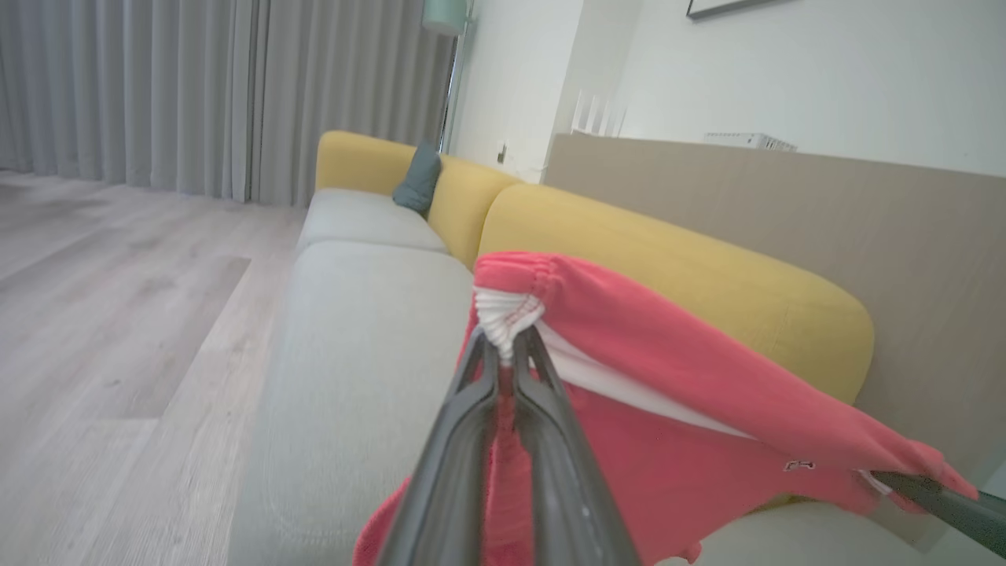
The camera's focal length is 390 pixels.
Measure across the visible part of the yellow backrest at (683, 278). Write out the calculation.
Actual span ≈ 109.1 cm
Edges: (494, 202), (871, 355)
Span in pixels = √((871 - 494)² + (355 - 202)²) = 407 px
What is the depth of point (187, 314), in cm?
130.5
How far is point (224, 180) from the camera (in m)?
2.835
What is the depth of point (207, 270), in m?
1.667
